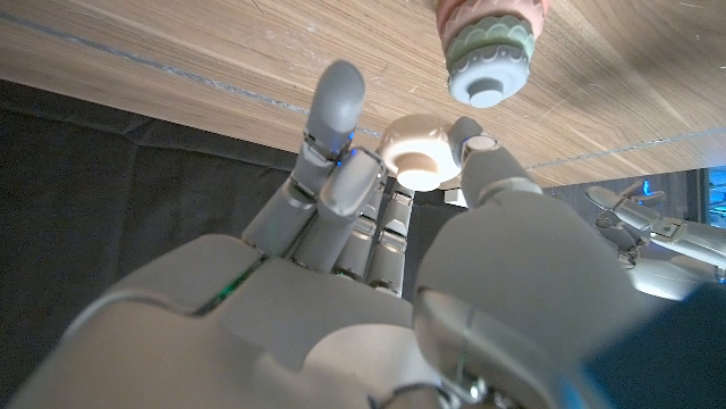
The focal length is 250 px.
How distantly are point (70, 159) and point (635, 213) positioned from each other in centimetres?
106.5

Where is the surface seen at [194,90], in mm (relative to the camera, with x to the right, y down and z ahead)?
(-297, -196, 437)

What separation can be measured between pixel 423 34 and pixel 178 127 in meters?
0.590

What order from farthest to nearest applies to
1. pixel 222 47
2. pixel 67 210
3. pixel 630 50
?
pixel 67 210, pixel 222 47, pixel 630 50

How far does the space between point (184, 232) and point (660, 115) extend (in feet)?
2.913

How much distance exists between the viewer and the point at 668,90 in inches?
12.46

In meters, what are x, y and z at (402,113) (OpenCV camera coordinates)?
(0.061, -0.160, 0.438)

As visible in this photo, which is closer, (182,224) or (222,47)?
(222,47)

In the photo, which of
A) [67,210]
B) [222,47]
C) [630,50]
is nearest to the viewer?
[630,50]

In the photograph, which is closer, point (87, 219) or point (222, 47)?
point (222, 47)

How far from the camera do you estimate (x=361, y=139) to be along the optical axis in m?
0.570

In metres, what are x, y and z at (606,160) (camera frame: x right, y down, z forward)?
(0.518, -0.106, 0.548)

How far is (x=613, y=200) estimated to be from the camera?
468 millimetres

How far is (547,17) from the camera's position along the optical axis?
0.240 meters

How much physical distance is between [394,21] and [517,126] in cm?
29.9

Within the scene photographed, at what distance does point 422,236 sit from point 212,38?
0.733 metres

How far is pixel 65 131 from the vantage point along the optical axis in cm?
51.8

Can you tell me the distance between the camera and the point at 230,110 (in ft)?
1.625

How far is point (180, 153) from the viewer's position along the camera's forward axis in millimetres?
592

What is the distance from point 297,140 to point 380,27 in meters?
0.389

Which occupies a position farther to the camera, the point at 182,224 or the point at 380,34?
the point at 182,224

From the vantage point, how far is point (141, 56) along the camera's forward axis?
36.2 centimetres

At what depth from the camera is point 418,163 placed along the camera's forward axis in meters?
0.135
